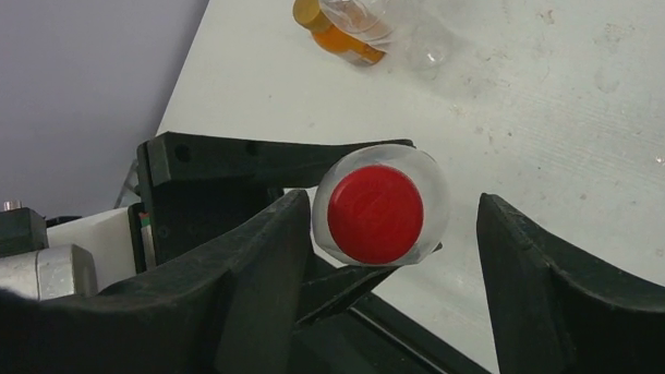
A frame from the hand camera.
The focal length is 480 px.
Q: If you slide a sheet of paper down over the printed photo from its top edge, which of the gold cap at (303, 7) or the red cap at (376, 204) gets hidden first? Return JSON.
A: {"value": "the gold cap"}
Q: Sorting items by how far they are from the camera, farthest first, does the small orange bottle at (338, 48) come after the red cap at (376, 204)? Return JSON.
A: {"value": "no"}
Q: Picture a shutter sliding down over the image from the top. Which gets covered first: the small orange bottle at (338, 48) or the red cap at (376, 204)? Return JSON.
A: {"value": "the small orange bottle"}
